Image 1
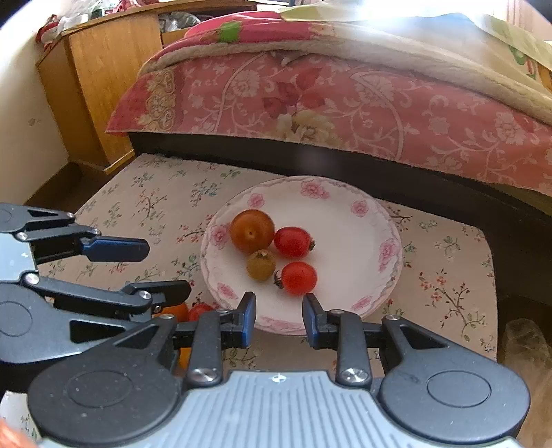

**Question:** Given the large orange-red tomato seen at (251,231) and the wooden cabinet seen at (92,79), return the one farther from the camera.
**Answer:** the wooden cabinet

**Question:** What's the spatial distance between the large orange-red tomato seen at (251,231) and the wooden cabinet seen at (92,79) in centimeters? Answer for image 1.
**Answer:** approx. 76.5 centimeters

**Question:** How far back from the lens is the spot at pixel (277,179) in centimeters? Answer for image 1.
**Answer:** approx. 28.2 centimeters

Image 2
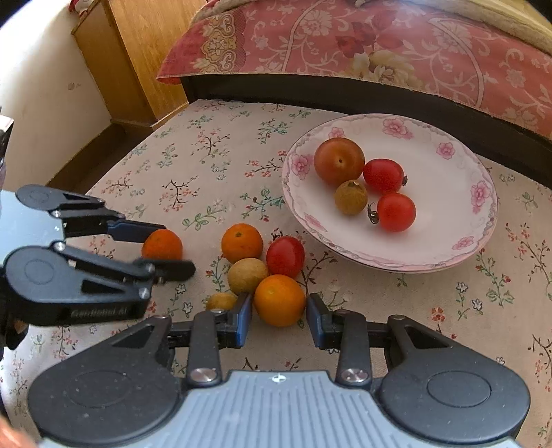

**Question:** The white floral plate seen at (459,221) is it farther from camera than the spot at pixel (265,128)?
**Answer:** no

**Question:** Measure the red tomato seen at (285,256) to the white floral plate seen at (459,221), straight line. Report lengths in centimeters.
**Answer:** approx. 14.0 centimeters

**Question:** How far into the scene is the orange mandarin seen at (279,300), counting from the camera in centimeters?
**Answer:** approx. 13.3 centimeters

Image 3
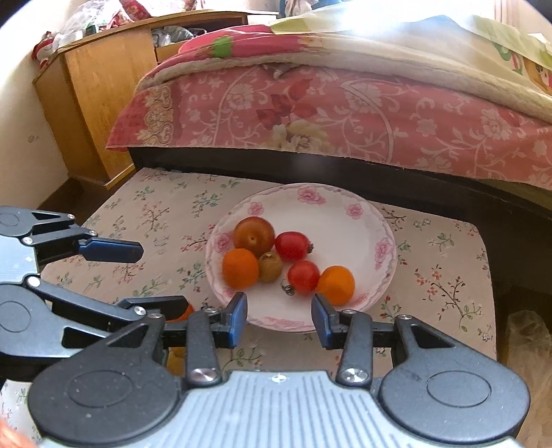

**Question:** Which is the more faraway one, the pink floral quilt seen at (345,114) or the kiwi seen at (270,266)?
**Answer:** the pink floral quilt

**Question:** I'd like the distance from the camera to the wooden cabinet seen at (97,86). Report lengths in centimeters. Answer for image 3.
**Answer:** approx. 54.2 centimeters

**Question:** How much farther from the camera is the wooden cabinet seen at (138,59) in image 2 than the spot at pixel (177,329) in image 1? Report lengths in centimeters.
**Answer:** 45.3 centimeters

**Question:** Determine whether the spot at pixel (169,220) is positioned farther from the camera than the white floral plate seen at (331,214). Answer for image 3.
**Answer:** yes

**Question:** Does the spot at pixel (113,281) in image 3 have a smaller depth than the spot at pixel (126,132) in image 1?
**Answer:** yes

